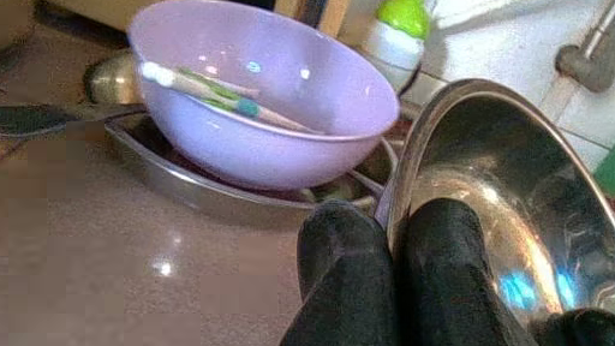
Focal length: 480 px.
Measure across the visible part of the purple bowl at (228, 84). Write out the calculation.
True span ≈ 12.8 cm
Endpoints: (129, 37), (369, 153)
Span in pixels = √((369 − 129)² + (153 − 37)²) = 267 px
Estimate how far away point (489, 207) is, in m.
0.19
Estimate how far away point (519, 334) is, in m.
0.07
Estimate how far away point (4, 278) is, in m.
0.18
